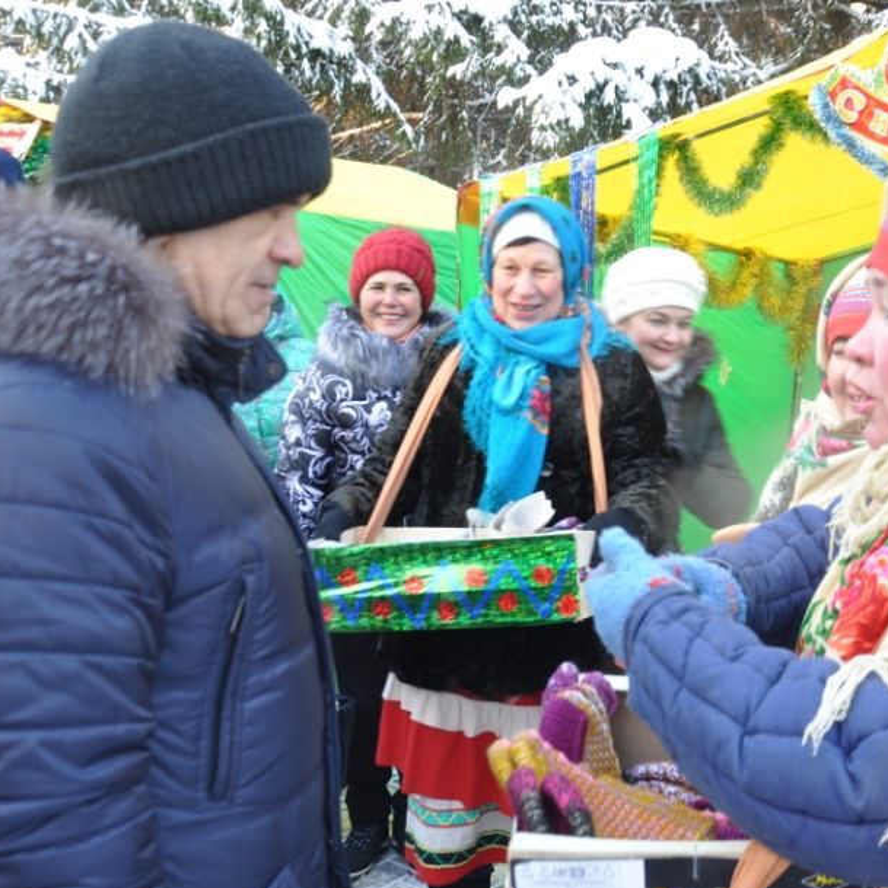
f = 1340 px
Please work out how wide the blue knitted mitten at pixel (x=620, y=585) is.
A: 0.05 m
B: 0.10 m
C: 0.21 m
B
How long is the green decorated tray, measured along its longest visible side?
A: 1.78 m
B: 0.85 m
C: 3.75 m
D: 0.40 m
D
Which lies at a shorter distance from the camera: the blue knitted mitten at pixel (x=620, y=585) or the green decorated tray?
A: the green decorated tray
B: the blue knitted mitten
B
